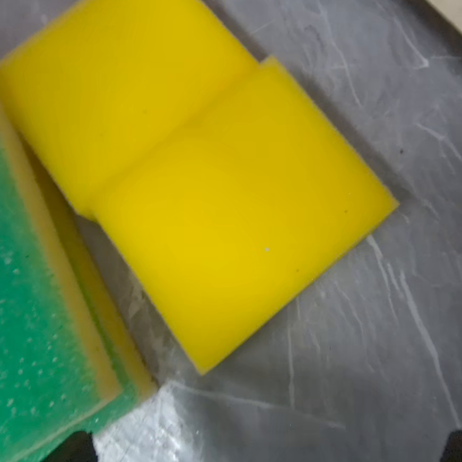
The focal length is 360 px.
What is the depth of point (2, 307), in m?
0.106
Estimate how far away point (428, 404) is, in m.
0.137
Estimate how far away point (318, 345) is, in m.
0.142
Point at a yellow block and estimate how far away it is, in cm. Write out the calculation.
Pixel: (252, 199)
Edges: (144, 289), (335, 130)
Size in pixels = sqrt((335 - 144)**2 + (289 - 130)**2) = 249 px
True size ~ 8.2 cm
Distance from the camera = focal length * true size / size in pixels = 360 * 8.2 / 249 = 11.9 cm
